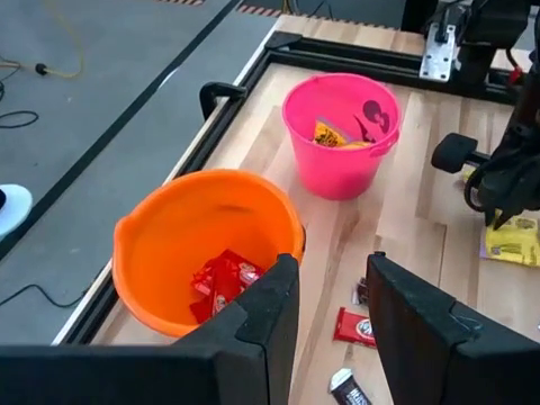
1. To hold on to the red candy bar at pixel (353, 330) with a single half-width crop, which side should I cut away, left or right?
Left
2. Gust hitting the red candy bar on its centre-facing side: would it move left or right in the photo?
Right
